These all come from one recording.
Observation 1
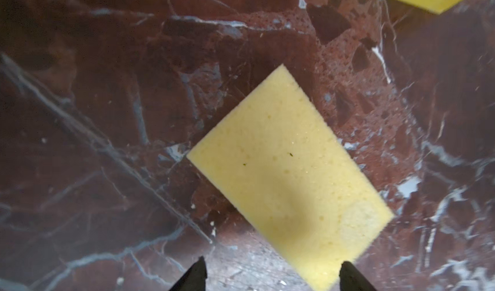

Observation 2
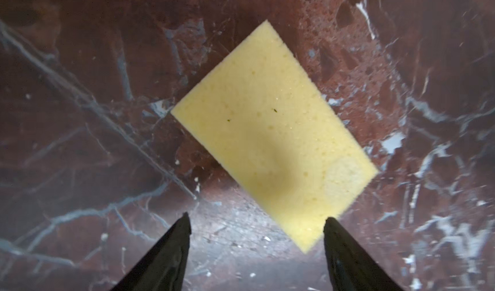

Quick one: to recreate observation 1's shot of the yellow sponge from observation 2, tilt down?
no
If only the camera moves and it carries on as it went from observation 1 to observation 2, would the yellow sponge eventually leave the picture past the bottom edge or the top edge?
the top edge
